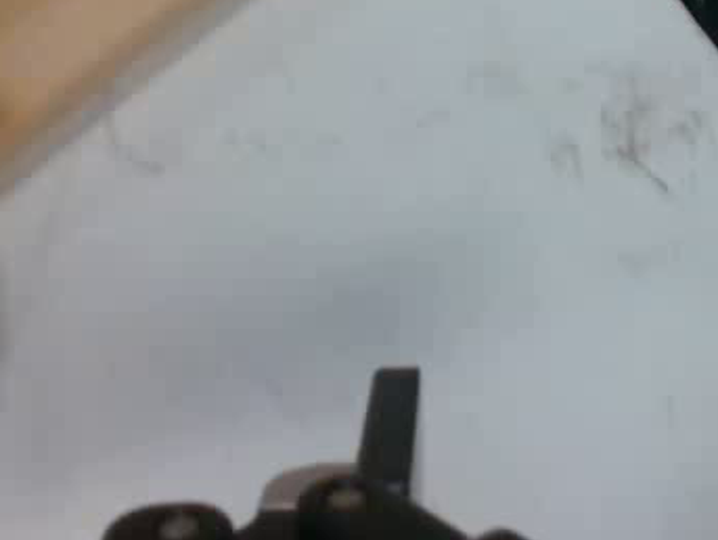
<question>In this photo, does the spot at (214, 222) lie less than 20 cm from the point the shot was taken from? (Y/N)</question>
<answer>N.</answer>
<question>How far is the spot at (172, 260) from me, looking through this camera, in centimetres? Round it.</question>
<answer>It's about 36 cm away.</answer>
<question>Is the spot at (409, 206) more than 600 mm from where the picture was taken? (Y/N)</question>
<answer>N.</answer>
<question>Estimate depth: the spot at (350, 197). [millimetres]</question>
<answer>Roughly 350 mm.</answer>
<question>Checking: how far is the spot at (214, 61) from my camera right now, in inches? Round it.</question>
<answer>That's 14 in.</answer>
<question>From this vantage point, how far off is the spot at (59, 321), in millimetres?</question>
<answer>It's roughly 358 mm from the lens.</answer>
